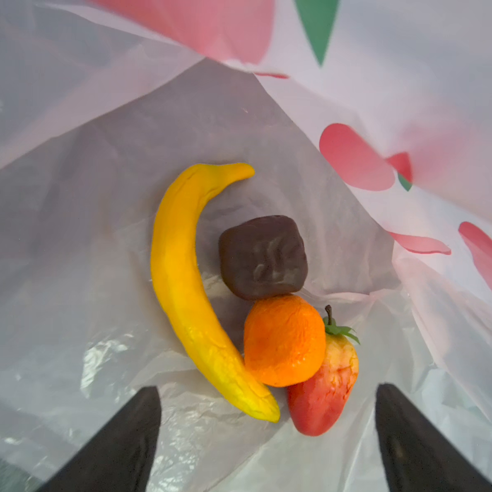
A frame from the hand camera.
From the spot where the gripper fingertips meet, where is the banana? I want three numbers in inches, along the camera axes x right, y down, z forward. -> (-1.7, -0.9, 3.1)
